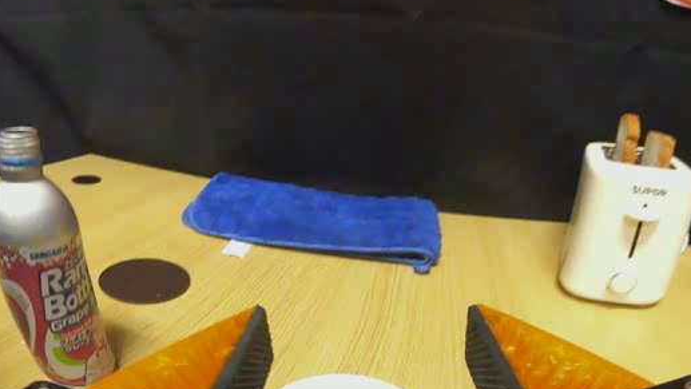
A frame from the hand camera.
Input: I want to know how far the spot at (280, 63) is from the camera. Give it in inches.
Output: Depth: 24.2 inches.
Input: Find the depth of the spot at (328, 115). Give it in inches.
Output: Close to 24.8 inches.
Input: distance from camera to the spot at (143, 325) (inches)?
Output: I'd estimate 13.6 inches.
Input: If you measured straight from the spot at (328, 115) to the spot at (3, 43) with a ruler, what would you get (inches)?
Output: Straight line: 27.2 inches.
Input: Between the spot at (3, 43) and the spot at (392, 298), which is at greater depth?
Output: The spot at (3, 43) is the more distant one.
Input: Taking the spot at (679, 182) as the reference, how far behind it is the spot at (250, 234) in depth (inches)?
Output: It's 8.6 inches farther away.
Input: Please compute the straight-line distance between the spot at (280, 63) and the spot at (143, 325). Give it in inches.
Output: Around 18.1 inches.
